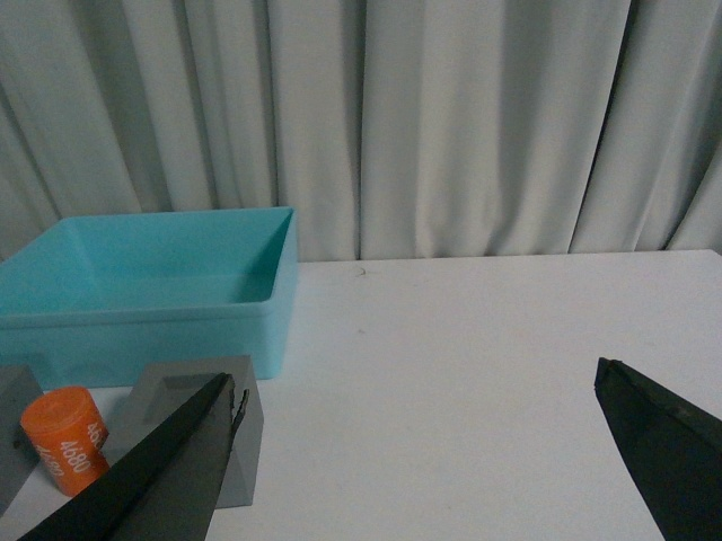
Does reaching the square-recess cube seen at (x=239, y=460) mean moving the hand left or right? Left, I think.
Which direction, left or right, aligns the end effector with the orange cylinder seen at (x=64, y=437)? Confirmed: left.
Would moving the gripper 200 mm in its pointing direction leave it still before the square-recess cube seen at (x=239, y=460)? no
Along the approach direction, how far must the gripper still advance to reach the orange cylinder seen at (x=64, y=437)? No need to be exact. Looks like 15 cm.
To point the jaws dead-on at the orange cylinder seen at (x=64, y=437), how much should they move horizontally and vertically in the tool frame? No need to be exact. It's 23 cm to the left and 20 cm down in the gripper's frame.
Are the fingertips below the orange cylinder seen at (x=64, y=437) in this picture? No.
